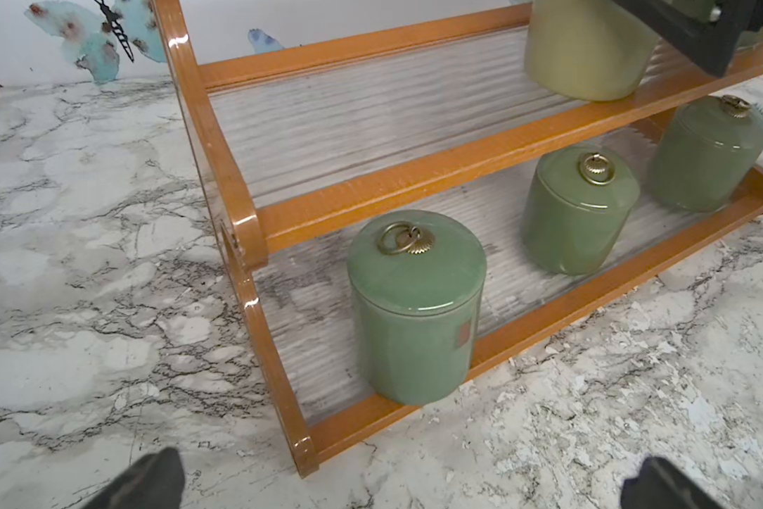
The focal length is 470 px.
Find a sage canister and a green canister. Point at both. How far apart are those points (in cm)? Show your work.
Sage canister: pixel (713, 142), depth ≈ 38.3 cm
Green canister: pixel (418, 257), depth ≈ 26.0 cm
Gap across the image ≈ 25.5 cm
Depth gap = 38.3 − 26.0 = 12.3 cm
Total distance = √(gap across the image² + depth gap²) = √(25.5² + 12.3²) = 28.3 cm
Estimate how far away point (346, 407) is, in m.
0.31
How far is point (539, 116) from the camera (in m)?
0.29
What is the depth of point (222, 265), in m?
0.39
